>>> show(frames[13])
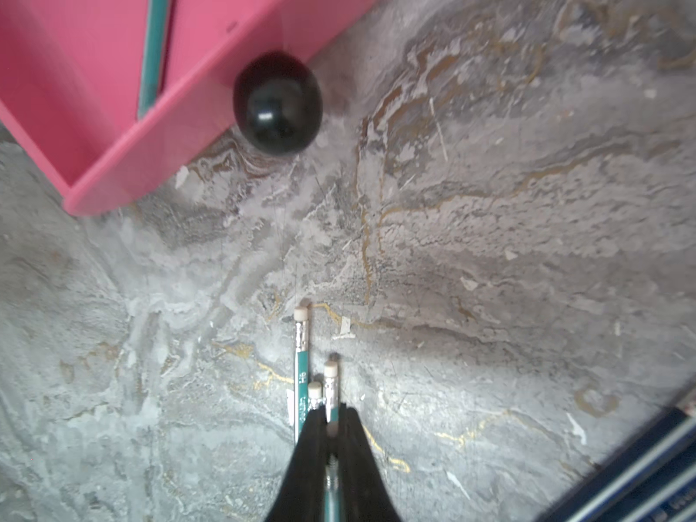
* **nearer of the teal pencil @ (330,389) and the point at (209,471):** The teal pencil @ (330,389).
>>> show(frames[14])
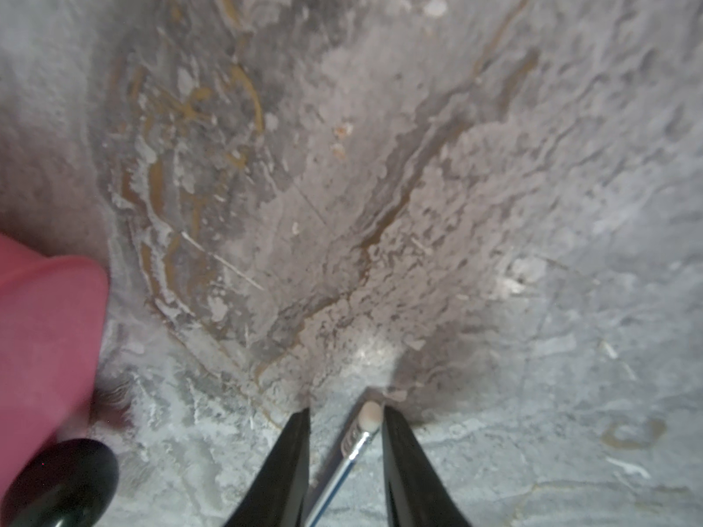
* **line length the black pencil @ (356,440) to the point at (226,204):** 81 mm.
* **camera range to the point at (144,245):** 85 mm.
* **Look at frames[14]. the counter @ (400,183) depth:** 66 mm.
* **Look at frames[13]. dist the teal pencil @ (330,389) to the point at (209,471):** 97 mm.
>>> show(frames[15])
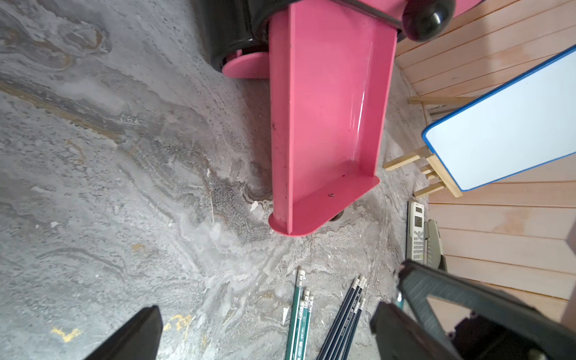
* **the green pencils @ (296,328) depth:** 277 mm.
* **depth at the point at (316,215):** 227 mm.
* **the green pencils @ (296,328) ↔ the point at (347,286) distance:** 126 mm.
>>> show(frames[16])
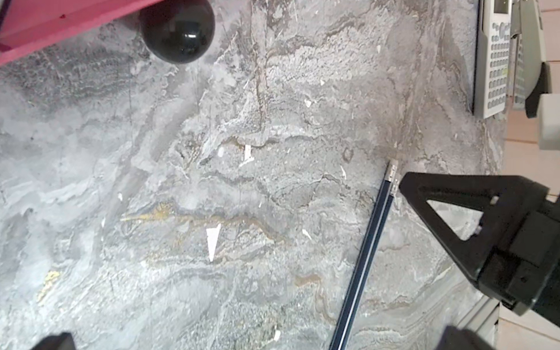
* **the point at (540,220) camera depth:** 236 mm.
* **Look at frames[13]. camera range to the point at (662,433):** 118 mm.
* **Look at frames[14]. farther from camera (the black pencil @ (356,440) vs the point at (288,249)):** The black pencil @ (356,440).
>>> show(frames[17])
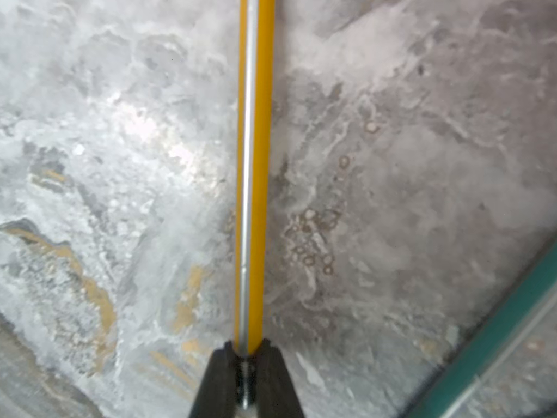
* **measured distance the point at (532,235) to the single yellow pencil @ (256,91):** 70 mm.
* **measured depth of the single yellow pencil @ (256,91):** 77 mm.
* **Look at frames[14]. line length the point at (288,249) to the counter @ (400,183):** 33 mm.
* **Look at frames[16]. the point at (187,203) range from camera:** 200 mm.
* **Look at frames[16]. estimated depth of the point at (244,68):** 209 mm.
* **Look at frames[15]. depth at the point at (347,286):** 370 mm.
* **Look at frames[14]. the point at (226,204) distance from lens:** 75 mm.
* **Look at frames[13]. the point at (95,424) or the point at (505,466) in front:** The point at (505,466).
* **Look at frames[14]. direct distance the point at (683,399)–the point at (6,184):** 192 mm.
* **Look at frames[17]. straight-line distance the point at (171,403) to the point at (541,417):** 104 mm.
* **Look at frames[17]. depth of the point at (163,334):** 114 mm.
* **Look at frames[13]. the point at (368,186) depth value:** 138 mm.
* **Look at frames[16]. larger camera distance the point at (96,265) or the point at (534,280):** The point at (534,280).
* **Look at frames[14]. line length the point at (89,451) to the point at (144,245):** 77 mm.
